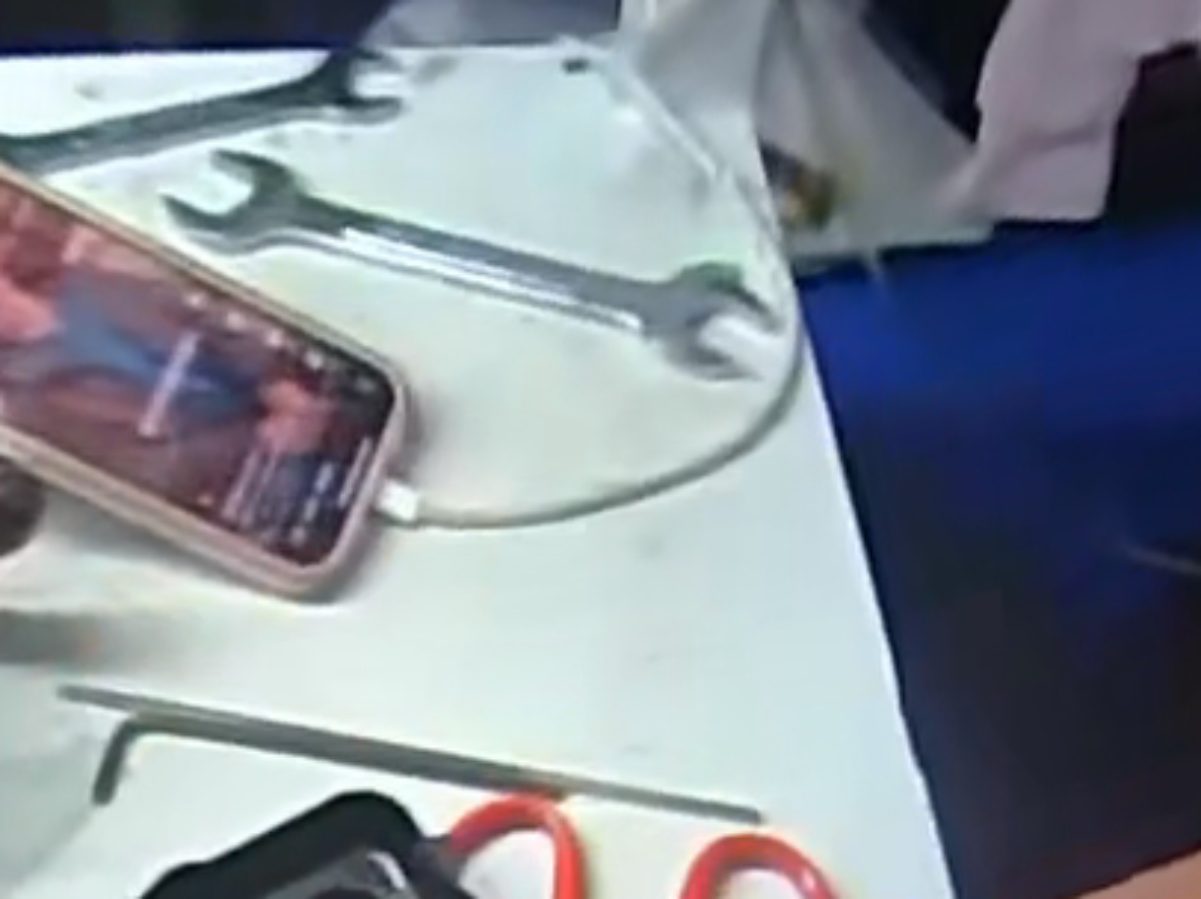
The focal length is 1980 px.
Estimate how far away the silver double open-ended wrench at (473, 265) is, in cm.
60.0
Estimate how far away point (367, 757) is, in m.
0.492
